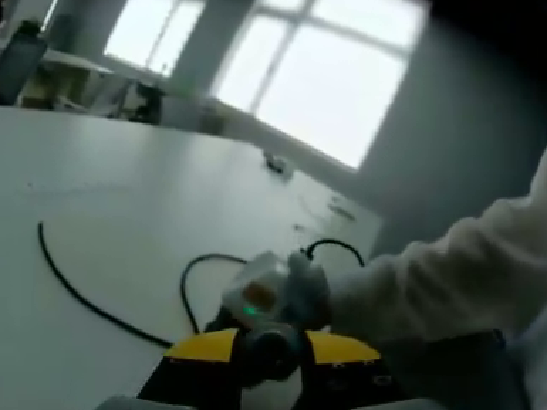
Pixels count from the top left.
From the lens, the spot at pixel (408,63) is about 2.12 m away.
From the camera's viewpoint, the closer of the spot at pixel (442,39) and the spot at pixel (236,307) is the spot at pixel (236,307).
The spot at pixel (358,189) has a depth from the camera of 2.43 m.
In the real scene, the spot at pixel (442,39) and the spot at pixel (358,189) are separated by 1.53 m, point to point.
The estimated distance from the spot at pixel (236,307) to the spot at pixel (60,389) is 0.21 m.
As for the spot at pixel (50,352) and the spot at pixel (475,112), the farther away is the spot at pixel (475,112).
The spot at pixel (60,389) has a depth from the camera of 0.20 m.
